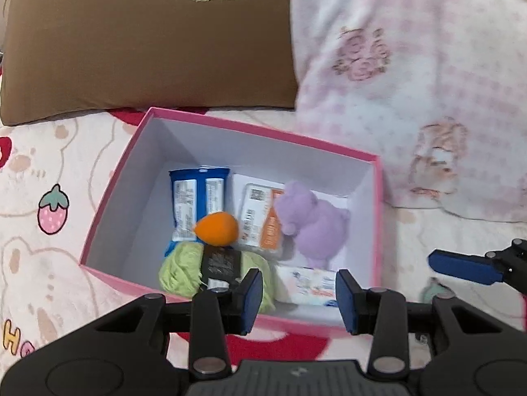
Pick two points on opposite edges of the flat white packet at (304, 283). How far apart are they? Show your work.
Actual size ≈ 4.5 cm
Edge pixels: (302, 305), (306, 267)
Size in pixels = √((306 - 302)² + (305 - 267)²) = 38 px
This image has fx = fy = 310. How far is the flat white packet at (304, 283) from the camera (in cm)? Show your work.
Distance from the camera = focal length × actual size / size in pixels = 310 × 4.5 / 38 = 36.7 cm
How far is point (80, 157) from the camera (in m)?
0.39
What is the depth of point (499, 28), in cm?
30.5
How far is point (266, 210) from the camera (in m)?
0.38
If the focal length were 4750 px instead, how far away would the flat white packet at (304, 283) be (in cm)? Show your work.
Distance from the camera = focal length × actual size / size in pixels = 4750 × 4.5 / 38 = 562.5 cm
